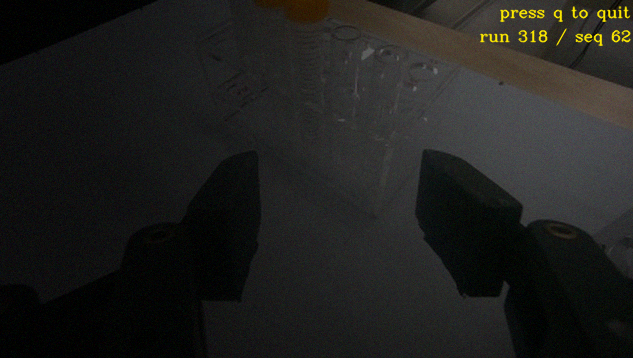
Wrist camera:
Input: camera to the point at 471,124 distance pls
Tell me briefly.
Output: The scene depth at the point at 471,124 is 0.266 metres.
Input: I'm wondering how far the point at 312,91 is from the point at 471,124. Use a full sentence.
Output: Taking depth into account, the point at 471,124 and the point at 312,91 are 0.153 metres apart.
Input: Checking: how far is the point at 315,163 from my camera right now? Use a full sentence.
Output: The point at 315,163 lies at roughly 0.228 metres from the camera.
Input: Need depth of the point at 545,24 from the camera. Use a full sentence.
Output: The point at 545,24 appears at a camera distance of 1.744 metres.
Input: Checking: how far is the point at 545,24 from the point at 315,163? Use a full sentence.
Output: From the point at 545,24 to the point at 315,163 it is 2.127 metres.
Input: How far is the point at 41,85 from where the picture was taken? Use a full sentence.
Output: The point at 41,85 has a depth from the camera of 0.305 metres.
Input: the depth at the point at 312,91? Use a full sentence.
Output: Along the camera's viewing axis, the point at 312,91 is 0.185 metres out.
